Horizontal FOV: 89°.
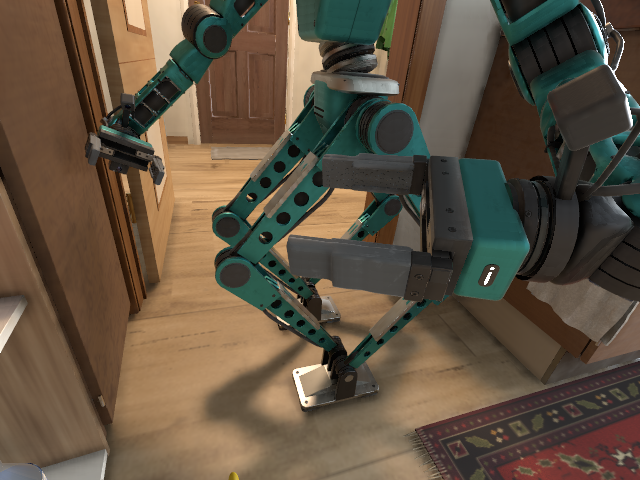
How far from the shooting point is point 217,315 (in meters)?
1.05

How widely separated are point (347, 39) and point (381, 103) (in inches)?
5.35

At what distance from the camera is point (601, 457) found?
2.445ft

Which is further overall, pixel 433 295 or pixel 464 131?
pixel 464 131

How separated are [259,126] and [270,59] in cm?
57.2

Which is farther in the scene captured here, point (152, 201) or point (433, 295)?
point (152, 201)

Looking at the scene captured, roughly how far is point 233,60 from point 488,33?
2367 mm

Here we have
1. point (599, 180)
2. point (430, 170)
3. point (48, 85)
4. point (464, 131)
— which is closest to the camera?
point (599, 180)

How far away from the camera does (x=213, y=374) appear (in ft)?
2.81

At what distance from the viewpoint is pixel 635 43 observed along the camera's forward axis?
65.6 cm

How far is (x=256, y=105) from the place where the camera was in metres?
2.96

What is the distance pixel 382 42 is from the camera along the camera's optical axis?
2.77 metres

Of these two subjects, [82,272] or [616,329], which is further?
[616,329]

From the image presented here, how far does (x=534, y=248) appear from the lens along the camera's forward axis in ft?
0.63

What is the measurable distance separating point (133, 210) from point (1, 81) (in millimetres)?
644

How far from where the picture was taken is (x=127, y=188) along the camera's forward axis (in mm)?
1915

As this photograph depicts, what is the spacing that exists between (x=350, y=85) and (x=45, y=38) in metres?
0.54

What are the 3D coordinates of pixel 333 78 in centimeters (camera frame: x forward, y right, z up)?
(55.6, 2.3, 27.8)

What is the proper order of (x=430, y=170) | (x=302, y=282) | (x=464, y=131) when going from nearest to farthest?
1. (x=430, y=170)
2. (x=302, y=282)
3. (x=464, y=131)

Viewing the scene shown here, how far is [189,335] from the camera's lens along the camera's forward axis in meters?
0.97

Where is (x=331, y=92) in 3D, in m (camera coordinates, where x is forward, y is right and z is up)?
(0.579, 0.021, 0.265)

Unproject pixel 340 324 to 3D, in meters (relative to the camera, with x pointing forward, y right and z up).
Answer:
(1.062, 0.067, -0.278)

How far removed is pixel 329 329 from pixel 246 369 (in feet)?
0.94
